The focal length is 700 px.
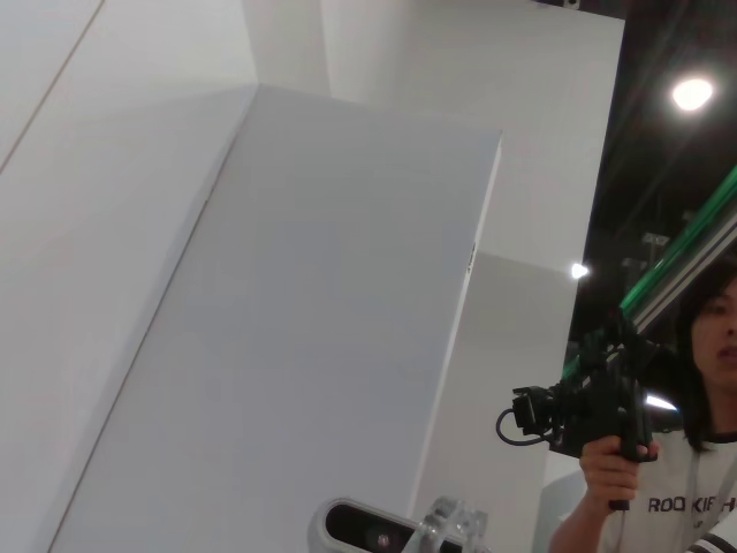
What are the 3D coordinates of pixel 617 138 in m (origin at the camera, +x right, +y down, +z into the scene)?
(1.631, -0.901, 4.497)

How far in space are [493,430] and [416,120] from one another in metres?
1.156

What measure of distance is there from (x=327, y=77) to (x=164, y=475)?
1.076m

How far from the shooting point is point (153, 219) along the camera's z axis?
2.838 feet

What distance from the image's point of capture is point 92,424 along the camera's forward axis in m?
0.845

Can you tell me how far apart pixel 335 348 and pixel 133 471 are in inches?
11.25

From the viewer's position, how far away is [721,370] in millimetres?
1113

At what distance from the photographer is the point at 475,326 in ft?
6.850

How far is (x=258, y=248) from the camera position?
974 millimetres

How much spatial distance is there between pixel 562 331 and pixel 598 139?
700 millimetres

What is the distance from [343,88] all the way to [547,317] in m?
0.898

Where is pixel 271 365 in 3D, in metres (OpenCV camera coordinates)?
(-0.116, 0.110, 0.902)

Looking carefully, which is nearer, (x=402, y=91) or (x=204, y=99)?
(x=204, y=99)

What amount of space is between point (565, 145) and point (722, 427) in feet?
4.588

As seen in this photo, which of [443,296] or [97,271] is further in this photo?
[443,296]

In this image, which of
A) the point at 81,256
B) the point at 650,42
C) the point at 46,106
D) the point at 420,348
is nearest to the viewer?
the point at 46,106

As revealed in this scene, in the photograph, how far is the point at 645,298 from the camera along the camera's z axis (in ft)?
15.995

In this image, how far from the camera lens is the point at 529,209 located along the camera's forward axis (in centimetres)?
224.5

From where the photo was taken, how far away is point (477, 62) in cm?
248.9

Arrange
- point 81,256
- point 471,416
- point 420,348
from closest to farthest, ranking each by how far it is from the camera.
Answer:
point 81,256 < point 420,348 < point 471,416

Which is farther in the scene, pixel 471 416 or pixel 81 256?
pixel 471 416

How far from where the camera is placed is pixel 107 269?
78.4 centimetres

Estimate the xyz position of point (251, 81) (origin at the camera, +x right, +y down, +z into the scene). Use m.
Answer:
(-0.167, -0.304, 1.075)
